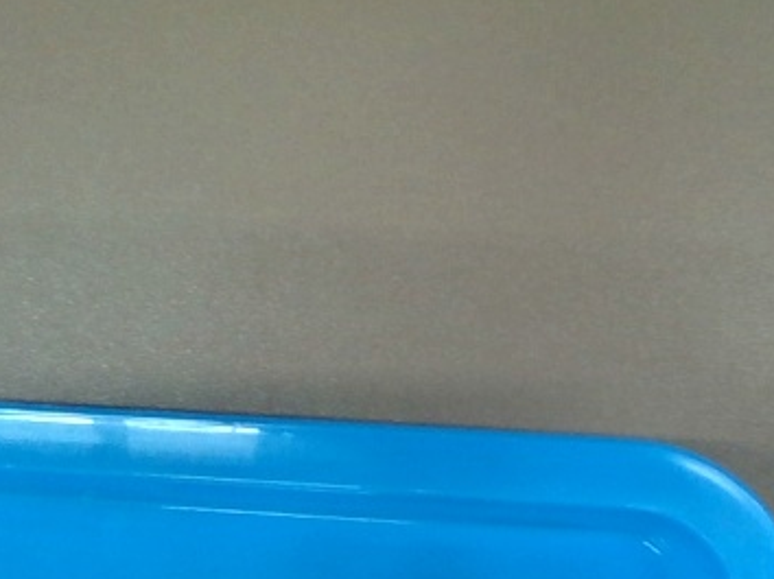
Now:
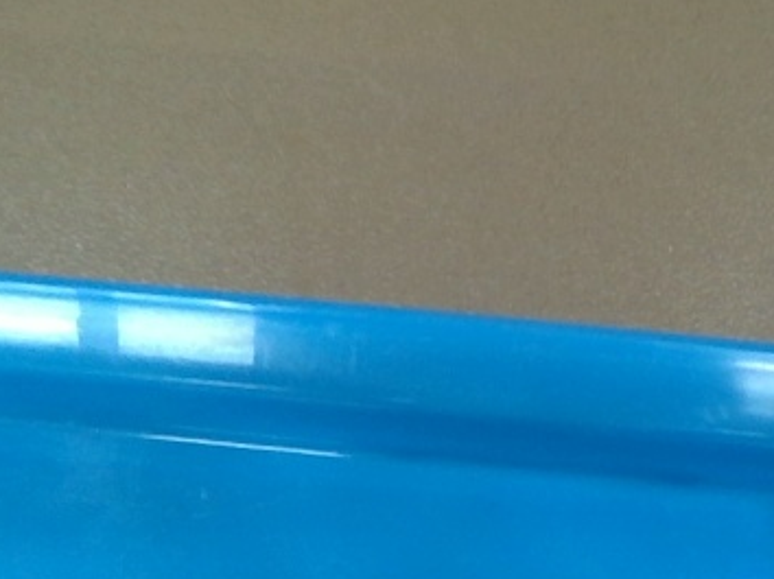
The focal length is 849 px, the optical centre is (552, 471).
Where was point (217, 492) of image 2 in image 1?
[215, 546]
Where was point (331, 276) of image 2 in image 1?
[292, 382]
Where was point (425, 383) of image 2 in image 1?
[352, 474]
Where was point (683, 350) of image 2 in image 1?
[531, 445]
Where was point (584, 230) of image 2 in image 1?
[479, 341]
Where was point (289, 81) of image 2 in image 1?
[254, 239]
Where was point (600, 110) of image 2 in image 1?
[485, 252]
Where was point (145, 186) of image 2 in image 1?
[151, 320]
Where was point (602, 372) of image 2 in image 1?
[475, 462]
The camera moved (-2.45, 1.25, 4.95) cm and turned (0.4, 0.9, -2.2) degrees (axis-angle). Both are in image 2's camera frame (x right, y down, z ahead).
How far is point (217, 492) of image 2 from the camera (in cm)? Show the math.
In image 1: (215, 546)
Lens distortion: small
Corrected for the turn = (215, 546) rotated by (-0.4, -0.9, 2.2) degrees = (196, 539)
Shift in y = 539 - 492 = 47 px
Pixels from centre = 539 - 471 = 68 px
Depth = (focal length * move down - pixels from centre * move ahead) / shift = (849 * 1.25 - 68 * 4.95) / 47 = (1061.25 - 336.6) / 47 = 724.65 / 47 = 15.4 cm
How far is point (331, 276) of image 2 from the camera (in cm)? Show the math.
In image 1: (292, 382)
Lens distortion: small
Corrected for the turn = (292, 382) rotated by (-0.4, -0.9, 2.2) degrees = (281, 377)
Shift in y = 377 - 276 = 101 px
Pixels from centre = 377 - 471 = -94 px
Depth = (focal length * move down - pixels from centre * move ahead) / shift = (849 * 1.25 - (-94) * 4.95) / 101 = (1061.25 - (-465.3)) / 101 = 1526.55 / 101 = 15.1 cm
